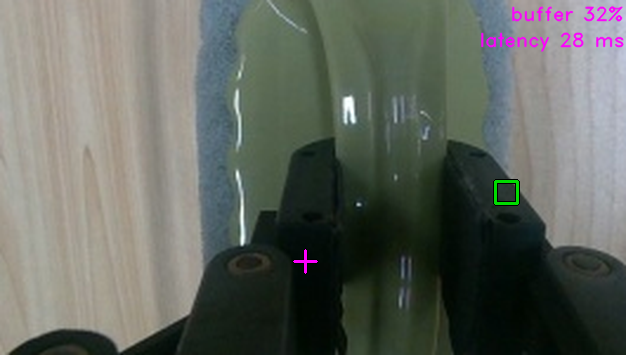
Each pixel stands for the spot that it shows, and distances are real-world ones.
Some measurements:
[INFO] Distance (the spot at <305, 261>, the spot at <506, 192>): 3 cm
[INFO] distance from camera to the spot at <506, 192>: 8 cm
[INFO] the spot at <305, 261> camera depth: 8 cm
